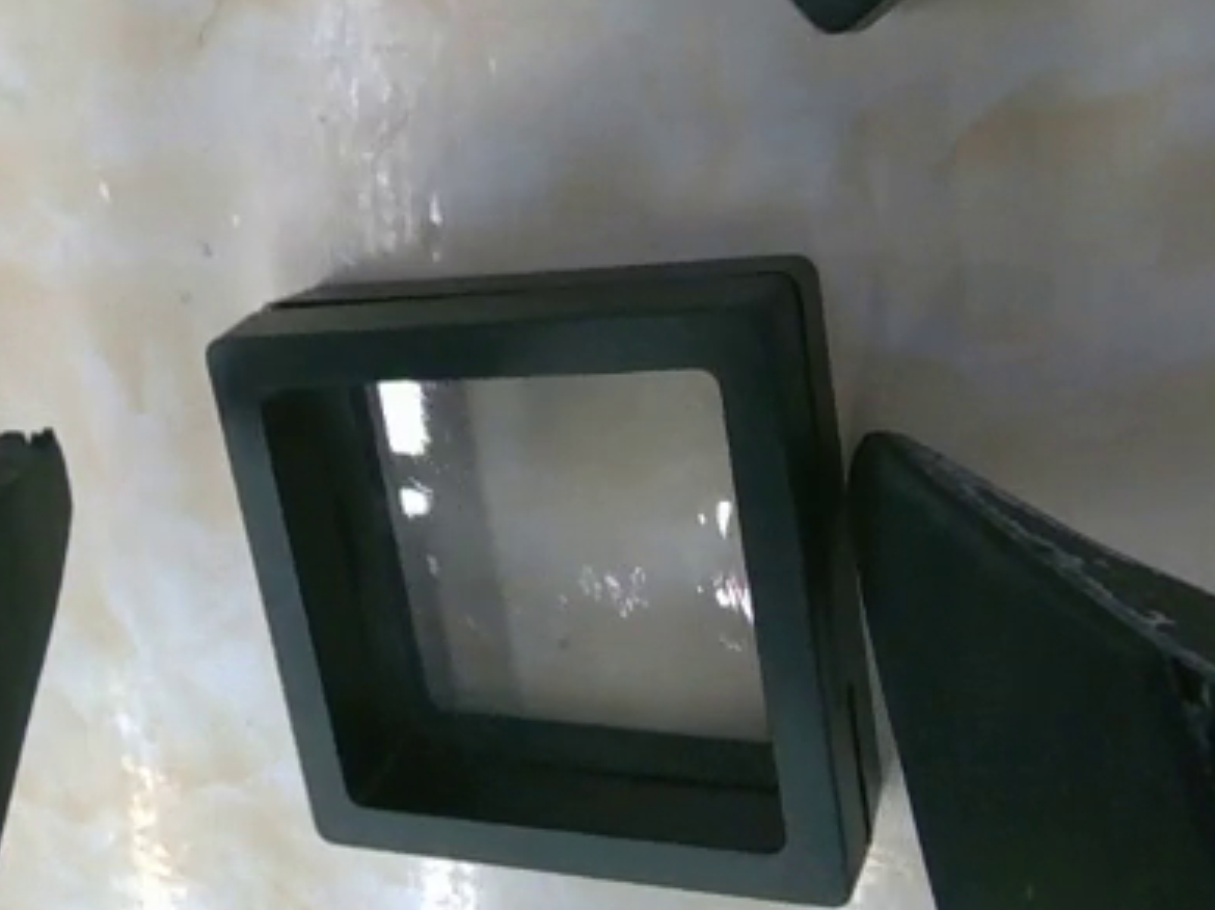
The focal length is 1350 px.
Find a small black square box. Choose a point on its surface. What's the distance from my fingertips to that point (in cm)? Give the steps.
Where the fingertips would meet: at (447, 461), depth ≈ 14.9 cm
Small black square box: at (440, 780), depth ≈ 17.5 cm
Ahead = object depth - fingertip depth = 17.5 - 14.9 = 2.6 cm
Right of the fingertips ≈ -0.2 cm
Down from the fingertips ≈ 4.5 cm
Distance = √(ahead² + right² + down²) = √(2.6² + (-0.2)² + 4.5²) = 5.2 cm
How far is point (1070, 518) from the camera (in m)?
0.143
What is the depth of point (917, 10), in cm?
13.7
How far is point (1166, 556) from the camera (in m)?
0.140
